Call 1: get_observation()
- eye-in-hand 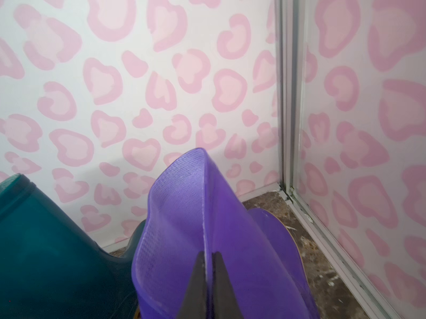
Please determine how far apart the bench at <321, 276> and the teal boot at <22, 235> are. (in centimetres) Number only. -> 40
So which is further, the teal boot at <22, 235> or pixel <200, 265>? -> teal boot at <22, 235>
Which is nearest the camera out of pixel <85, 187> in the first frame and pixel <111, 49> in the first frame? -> pixel <111, 49> in the first frame
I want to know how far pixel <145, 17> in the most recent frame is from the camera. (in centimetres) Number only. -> 25
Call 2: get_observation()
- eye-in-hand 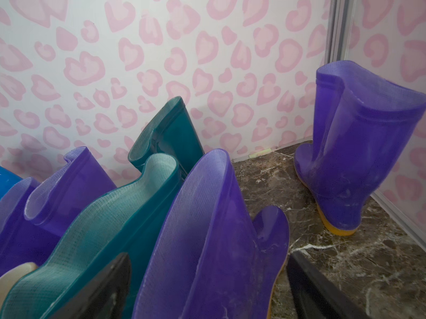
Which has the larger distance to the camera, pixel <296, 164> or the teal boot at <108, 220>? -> pixel <296, 164>
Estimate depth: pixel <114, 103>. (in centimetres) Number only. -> 48
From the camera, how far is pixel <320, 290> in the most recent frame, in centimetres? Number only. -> 7
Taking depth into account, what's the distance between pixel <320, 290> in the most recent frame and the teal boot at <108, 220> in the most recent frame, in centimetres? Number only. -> 16
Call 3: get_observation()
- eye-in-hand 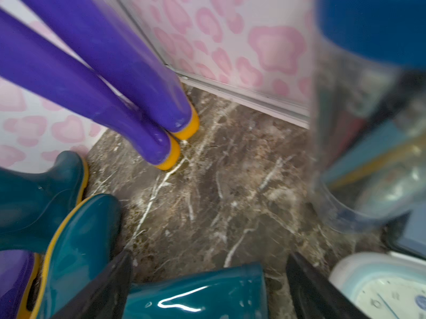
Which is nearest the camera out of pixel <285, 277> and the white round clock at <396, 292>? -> white round clock at <396, 292>
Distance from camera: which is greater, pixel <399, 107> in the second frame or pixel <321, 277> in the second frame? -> pixel <399, 107> in the second frame
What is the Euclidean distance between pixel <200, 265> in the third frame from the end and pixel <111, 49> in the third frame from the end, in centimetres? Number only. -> 31
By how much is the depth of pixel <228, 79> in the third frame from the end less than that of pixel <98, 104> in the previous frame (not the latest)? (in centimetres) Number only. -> 16
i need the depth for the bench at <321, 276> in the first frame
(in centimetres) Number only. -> 30
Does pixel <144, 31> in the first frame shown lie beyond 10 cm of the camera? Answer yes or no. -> Yes.
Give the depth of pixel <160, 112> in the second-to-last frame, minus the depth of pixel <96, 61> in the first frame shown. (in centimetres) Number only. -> 7
